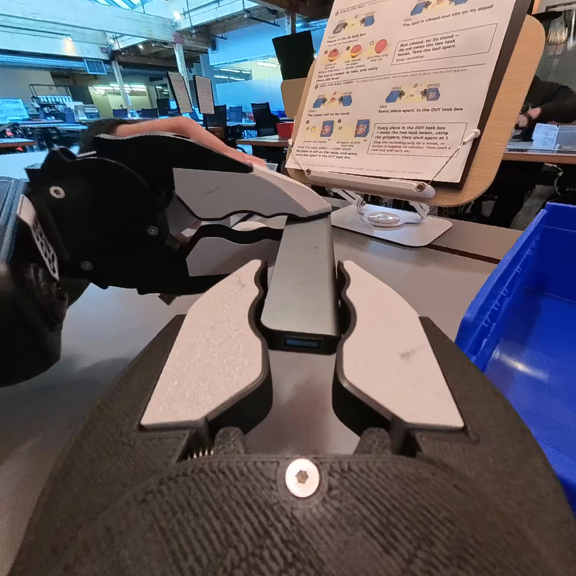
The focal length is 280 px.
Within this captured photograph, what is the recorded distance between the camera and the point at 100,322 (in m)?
0.320

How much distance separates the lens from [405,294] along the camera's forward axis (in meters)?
0.337

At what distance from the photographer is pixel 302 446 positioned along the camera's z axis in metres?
0.192

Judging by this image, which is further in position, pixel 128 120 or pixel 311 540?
pixel 128 120

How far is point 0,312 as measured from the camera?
0.084m

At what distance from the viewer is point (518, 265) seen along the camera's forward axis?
229 mm

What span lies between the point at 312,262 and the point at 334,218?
0.480 m

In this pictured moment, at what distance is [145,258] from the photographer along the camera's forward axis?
16.5 centimetres

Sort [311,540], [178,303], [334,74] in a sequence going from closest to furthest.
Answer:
[311,540], [178,303], [334,74]

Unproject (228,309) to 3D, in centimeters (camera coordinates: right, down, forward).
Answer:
(-2.0, 0.7, 9.7)

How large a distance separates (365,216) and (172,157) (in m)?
0.484

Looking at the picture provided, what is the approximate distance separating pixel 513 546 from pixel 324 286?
0.085 meters

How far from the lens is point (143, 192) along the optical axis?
5.71 inches

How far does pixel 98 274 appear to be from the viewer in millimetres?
166

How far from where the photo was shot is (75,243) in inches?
6.05

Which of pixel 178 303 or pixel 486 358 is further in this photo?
pixel 178 303

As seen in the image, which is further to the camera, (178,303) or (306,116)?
(306,116)

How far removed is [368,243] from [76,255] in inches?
16.09

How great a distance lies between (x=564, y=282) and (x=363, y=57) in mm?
431

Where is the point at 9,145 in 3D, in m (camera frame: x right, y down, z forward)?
(-2.078, -1.077, 2.205)

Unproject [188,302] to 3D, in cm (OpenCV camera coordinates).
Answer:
(-11.8, 1.6, 34.6)

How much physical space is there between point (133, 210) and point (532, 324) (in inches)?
14.30

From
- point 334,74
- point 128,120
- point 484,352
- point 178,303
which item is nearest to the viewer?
point 128,120
